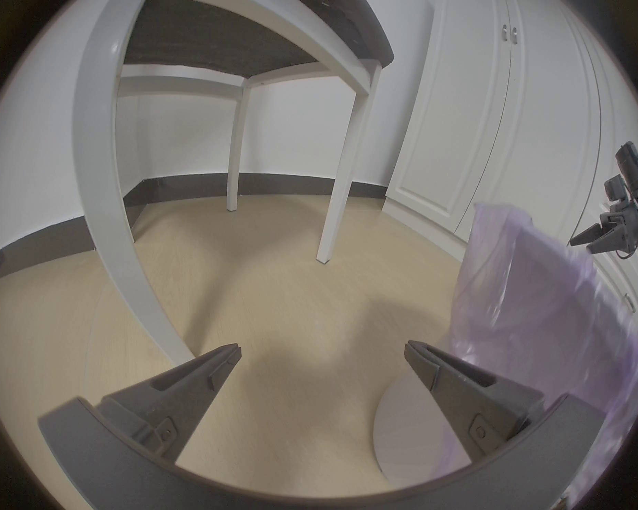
Point [261, 312] and point [439, 265]: which is further from the camera?
Point [439, 265].

Ranking point [402, 385] and point [400, 263] by distance from the camera, which comes out farther?
Point [400, 263].

Estimate the camera's range to point [321, 243]. Report lengths in inches.
15.5 in.

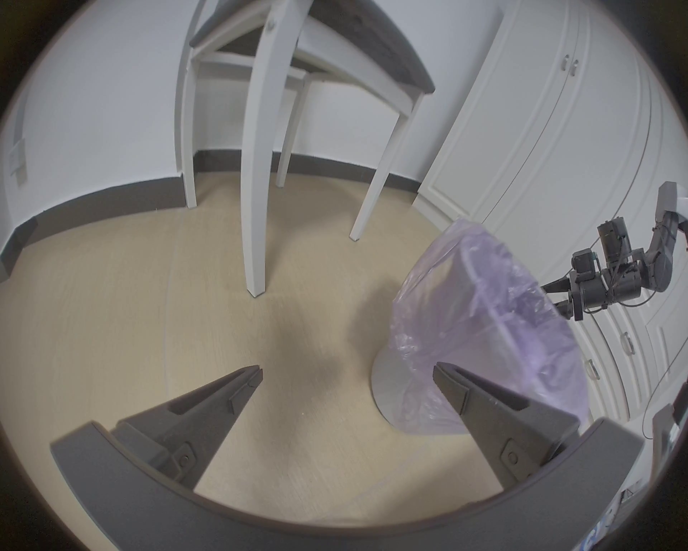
Point [213, 361] and point [310, 253]: which is further from the camera?
Point [310, 253].

Ranking point [318, 428] and point [289, 315] by distance from the camera, which comes out farther?
Point [289, 315].

Estimate the camera's range to point [268, 161]. Report lengths in inches.
6.7 in.

